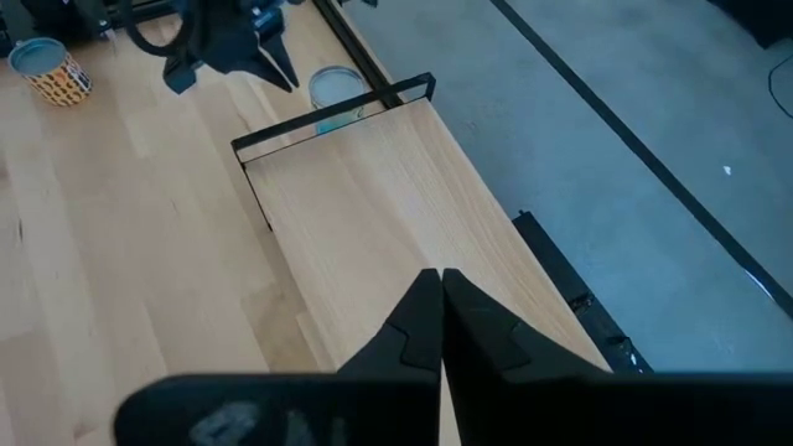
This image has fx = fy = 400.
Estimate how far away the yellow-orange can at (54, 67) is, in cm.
51.7
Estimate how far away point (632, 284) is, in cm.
142.3
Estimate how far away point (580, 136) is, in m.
1.678
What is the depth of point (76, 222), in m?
0.481
